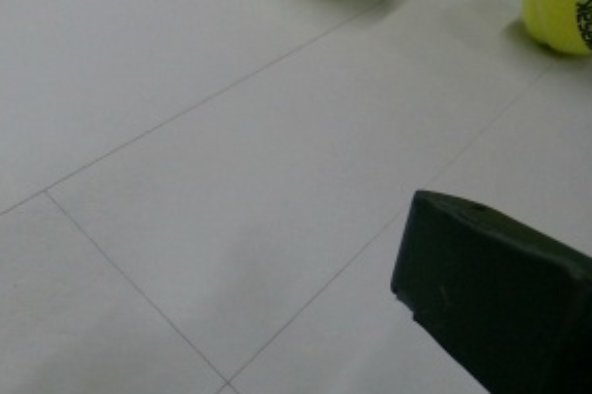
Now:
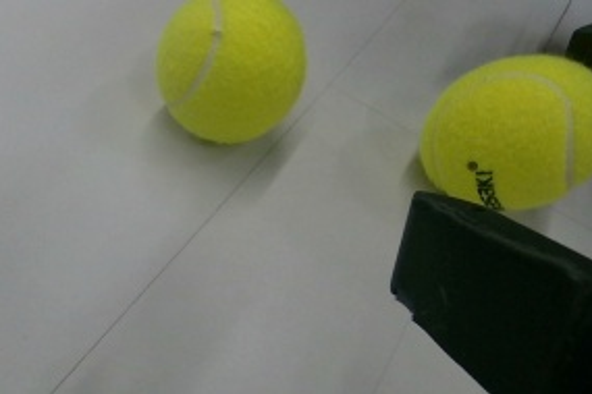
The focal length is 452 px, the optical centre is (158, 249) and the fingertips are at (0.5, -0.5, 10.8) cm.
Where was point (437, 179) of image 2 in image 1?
[541, 34]
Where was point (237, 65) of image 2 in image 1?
out of view
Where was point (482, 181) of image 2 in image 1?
[582, 4]
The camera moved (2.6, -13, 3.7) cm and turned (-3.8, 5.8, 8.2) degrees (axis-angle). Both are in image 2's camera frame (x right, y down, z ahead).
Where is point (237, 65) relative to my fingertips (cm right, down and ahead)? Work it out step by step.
In image 1: out of view, so can't triangulate
Estimated depth ≈ 17.4 cm
Right of the camera = (x - centre x) * depth / focal length = (237 - 158) * 17.4 / 452 = 3.0 cm
Down from the camera = (y - centre y) * depth / focal length = (65 - 249) * 17.4 / 452 = -7.1 cm
From the fingertips = (right, down, depth) - fingertips = (3.0, -7.1, 17.4) - (0.5, -0.5, 10.8) = (2.5, -6.6, 6.6) cm
Between the fingers? no
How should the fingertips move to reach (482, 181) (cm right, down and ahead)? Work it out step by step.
In image 1: (582, 4)
Lens distortion: small
Corrected for the turn = (582, 4) rotated by (3.8, -5.8, -8.2) degrees = (480, -68)
Parallax in y = -68 - 181 = -249 px
Pixels from centre = -68 - 249 = -317 px
Depth = (focal length * move down - pixels from centre * move ahead) / parallax = (452 * (-13) - (-317) * 3.7) / (-249) = (-5876 - (-1172.9)) / (-249) = -4703.1 / (-249) = 18.9 cm
Right of the camera ≈ 13.7 cm
Down from the camera ≈ -2.9 cm
From the fingertips = (right, down, depth) - fingertips = (13.7, -2.9, 18.9) - (0.5, -0.5, 10.8) = (13.2, -2.4, 8.1) cm
Between the fingers? no
